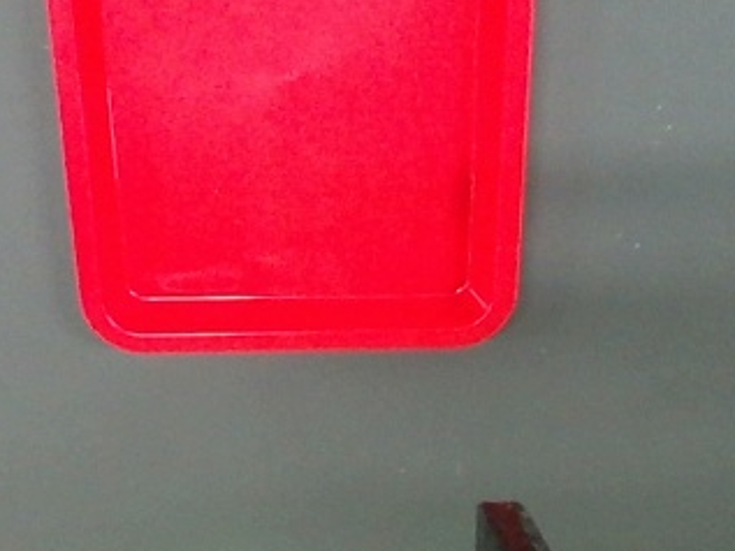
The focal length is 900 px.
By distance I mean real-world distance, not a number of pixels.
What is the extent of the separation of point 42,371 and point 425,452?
0.262 meters

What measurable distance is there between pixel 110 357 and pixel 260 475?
132 mm

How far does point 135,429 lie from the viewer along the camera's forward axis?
601mm

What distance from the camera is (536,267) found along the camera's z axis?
1.888 ft

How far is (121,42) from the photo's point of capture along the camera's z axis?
506 millimetres

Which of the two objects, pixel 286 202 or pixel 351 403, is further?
pixel 351 403

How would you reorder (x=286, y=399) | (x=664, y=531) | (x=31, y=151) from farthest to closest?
(x=664, y=531)
(x=286, y=399)
(x=31, y=151)

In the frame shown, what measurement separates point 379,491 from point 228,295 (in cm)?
17.7

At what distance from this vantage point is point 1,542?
0.629 m

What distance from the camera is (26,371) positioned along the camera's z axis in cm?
58.1

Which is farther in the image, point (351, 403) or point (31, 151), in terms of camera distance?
point (351, 403)

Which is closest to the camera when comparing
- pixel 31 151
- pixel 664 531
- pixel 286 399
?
pixel 31 151

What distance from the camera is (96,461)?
23.99 inches

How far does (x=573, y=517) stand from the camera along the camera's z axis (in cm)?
64.7

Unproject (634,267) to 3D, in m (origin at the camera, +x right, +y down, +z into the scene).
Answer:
(0.165, -0.006, 0.580)

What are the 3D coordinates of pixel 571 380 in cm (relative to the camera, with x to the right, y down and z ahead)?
(13.1, 6.8, 60.7)

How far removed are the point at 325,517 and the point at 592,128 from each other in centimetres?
31.7

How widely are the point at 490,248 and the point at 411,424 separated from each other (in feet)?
0.455

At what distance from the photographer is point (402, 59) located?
52.1 cm

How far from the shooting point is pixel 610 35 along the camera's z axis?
0.526 metres

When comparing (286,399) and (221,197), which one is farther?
(286,399)

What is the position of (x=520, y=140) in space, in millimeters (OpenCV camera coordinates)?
(86, -78, 520)

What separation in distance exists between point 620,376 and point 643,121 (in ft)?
0.554
